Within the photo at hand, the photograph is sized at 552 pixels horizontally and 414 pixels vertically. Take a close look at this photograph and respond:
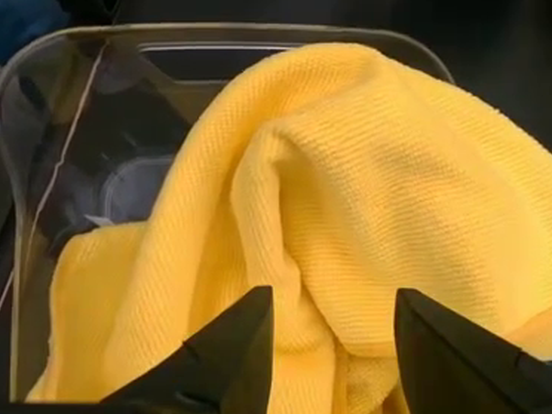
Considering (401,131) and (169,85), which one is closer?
(401,131)

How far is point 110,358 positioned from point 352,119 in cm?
11.7

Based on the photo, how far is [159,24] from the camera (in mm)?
296

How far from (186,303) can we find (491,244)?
0.349 ft

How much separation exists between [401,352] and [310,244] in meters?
0.077

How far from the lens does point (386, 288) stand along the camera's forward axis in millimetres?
167

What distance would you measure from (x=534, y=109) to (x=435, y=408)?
11.35 inches

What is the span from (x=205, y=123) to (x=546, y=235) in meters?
0.127

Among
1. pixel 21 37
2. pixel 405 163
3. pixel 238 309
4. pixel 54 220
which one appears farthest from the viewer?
pixel 21 37

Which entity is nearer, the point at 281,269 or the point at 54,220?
the point at 281,269

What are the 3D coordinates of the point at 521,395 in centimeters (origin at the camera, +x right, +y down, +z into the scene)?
(3.2, 2.4, 6.0)

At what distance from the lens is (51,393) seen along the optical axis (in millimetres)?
178

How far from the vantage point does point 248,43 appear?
30.6 cm

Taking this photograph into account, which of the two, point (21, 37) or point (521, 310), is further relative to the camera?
point (21, 37)

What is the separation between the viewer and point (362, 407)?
186 millimetres

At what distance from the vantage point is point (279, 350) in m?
0.175

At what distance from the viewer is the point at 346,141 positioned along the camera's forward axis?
0.155 m

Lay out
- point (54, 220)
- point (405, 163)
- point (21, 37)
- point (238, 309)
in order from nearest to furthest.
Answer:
point (238, 309) < point (405, 163) < point (54, 220) < point (21, 37)

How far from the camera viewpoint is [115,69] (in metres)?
0.294

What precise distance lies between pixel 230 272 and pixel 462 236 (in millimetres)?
82

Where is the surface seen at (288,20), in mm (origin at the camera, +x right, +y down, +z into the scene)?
(8, -120, 312)

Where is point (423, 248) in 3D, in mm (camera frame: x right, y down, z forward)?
(49, 14, 158)

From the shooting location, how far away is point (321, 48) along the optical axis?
0.174 meters
